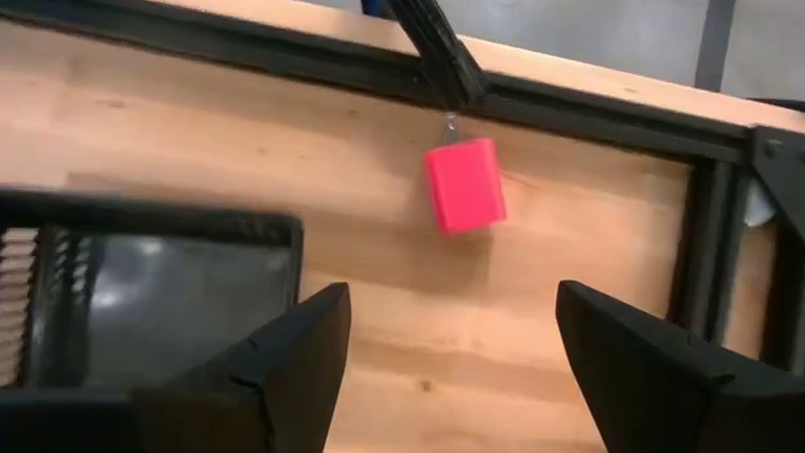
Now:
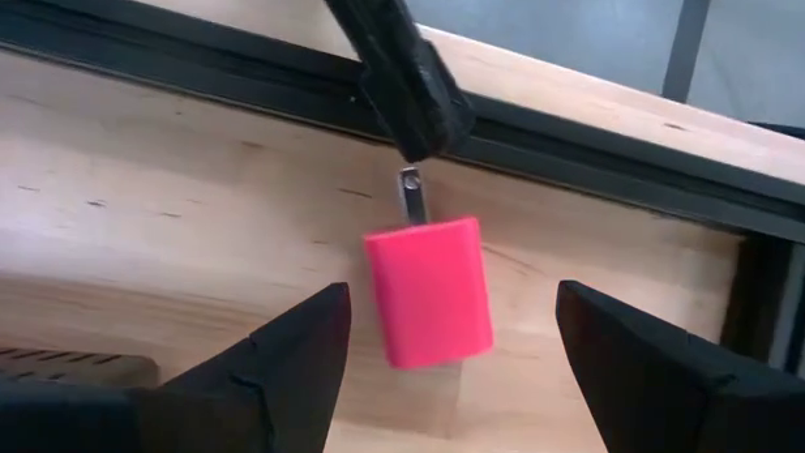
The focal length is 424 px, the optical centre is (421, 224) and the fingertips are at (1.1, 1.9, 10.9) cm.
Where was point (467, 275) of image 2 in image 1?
[487, 173]
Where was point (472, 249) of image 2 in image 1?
[490, 158]
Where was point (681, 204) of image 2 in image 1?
[637, 137]
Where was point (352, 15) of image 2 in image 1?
[414, 27]
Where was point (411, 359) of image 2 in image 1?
[452, 225]
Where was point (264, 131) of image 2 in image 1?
[361, 104]
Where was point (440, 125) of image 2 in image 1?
[467, 86]
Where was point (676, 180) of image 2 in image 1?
[633, 121]
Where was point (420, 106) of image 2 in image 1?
[455, 74]
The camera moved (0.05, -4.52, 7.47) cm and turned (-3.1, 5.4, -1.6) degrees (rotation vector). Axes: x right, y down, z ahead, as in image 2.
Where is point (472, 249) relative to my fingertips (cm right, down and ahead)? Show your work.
Same point in image 1: (490, 158)
Lens distortion: small
Without the rotation = (490, 158) rotated by (3.1, -5.4, 1.6) degrees = (452, 137)
Parallax in y = 137 - 249 = -112 px
Pixels from centre = 137 - 224 = -87 px
Depth = (focal length × move down - pixels from centre × move ahead) / parallax = (424 × (-4.52) - (-87) × 7.47) / (-112) = (-1916.48 - (-649.89)) / (-112) = -1266.59 / (-112) = 11.3 cm
Right of the camera = (x - centre x) × depth / focal length = (472 - 421) × 11.3 / 424 = 1.4 cm
Down from the camera = (y - centre y) × depth / focal length = (249 - 224) × 11.3 / 424 = 0.7 cm
From the fingertips = (right, down, depth) - fingertips = (1.4, 0.7, 11.3) - (1.1, 1.9, 10.9) = (0.3, -1.2, 0.4) cm
Between the fingers? maybe
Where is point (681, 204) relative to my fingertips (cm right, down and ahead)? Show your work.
Same point in image 1: (637, 137)
Lens distortion: small
Without the rotation = (637, 137) rotated by (3.1, -5.4, 1.6) degrees = (594, 122)
Parallax in x = 594 - 681 = -87 px
Pixels from centre = 594 - 421 = 173 px
Depth = (focal length × move right - pixels from centre × move ahead) / parallax = (424 × 0.05 - 173 × 7.47) / (-87) = (21.2 - 1292.31) / (-87) = -1271.11 / (-87) = 14.6 cm
Right of the camera = (x - centre x) × depth / focal length = (681 - 421) × 14.6 / 424 = 9.0 cm
Down from the camera = (y - centre y) × depth / focal length = (204 - 224) × 14.6 / 424 = -0.7 cm
From the fingertips = (right, down, depth) - fingertips = (9.0, -0.7, 14.6) - (1.1, 1.9, 10.9) = (7.9, -2.6, 3.7) cm
Between the fingers? no
